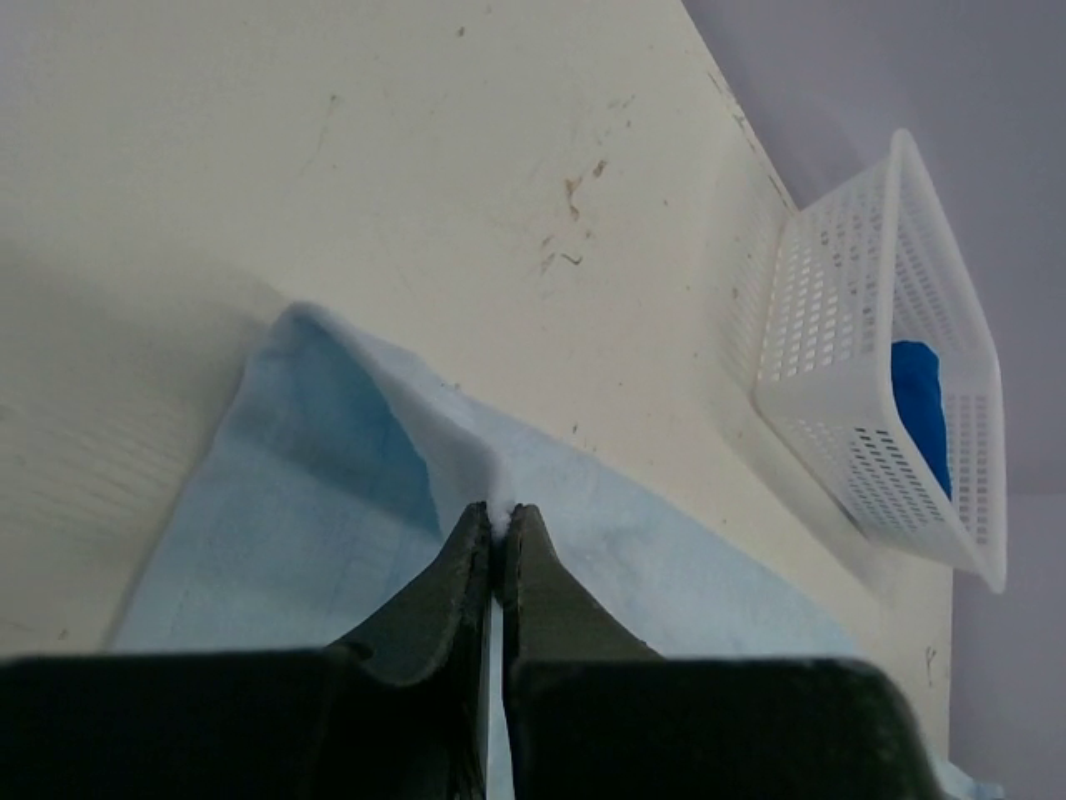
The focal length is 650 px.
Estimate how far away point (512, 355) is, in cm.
30.7
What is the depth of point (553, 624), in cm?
8.1
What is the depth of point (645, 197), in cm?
40.6
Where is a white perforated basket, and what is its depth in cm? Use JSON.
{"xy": [871, 275], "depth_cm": 42.0}
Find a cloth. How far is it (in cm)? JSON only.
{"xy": [345, 462], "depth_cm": 23.5}
